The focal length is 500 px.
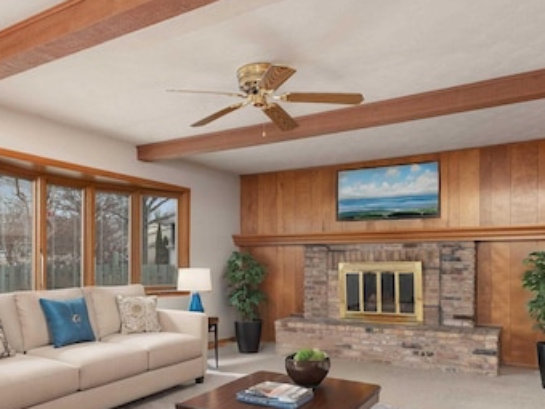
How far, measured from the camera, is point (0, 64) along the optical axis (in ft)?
9.26

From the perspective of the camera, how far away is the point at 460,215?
250 inches

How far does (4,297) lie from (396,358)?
170 inches

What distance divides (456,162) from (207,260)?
3.31 metres

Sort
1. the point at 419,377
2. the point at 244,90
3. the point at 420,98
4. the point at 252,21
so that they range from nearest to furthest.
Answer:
the point at 252,21 → the point at 244,90 → the point at 420,98 → the point at 419,377

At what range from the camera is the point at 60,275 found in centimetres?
490

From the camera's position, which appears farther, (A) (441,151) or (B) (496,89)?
(A) (441,151)

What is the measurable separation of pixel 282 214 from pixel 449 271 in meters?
2.34

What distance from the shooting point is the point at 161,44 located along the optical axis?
3.09 m

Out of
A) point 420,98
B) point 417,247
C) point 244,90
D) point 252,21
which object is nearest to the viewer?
point 252,21

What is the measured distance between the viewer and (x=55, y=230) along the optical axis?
16.1ft

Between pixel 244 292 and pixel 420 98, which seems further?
pixel 244 292

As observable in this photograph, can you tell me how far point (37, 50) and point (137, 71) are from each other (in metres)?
0.90

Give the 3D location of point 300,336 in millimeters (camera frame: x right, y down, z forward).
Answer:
(339, 1697, 6423)

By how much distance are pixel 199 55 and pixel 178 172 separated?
3200 mm

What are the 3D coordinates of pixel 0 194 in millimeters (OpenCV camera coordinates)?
(-2492, -94, 4353)

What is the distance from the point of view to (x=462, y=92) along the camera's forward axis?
4.09 metres

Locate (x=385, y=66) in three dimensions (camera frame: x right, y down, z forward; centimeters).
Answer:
(72, -90, 359)

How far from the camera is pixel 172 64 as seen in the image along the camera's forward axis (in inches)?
134

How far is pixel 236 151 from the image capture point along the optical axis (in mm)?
6077

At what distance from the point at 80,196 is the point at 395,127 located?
10.8 ft

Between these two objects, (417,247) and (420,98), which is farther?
(417,247)

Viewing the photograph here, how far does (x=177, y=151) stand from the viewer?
5.47 m
